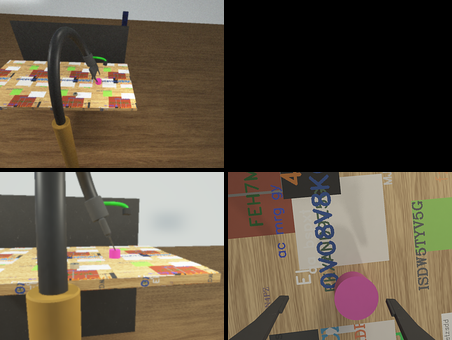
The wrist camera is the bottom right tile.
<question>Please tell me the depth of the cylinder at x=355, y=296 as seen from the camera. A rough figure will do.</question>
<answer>Roughly 125mm</answer>
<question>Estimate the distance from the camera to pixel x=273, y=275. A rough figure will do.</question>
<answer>Roughly 152mm</answer>
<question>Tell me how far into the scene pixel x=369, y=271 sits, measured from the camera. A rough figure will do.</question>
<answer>Roughly 156mm</answer>
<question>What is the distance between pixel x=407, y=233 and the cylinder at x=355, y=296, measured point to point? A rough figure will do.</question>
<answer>Roughly 97mm</answer>
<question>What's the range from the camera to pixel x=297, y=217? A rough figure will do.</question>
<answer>Roughly 151mm</answer>
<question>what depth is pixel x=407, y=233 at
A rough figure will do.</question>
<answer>Roughly 156mm</answer>
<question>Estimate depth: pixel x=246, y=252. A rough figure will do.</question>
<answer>Roughly 150mm</answer>
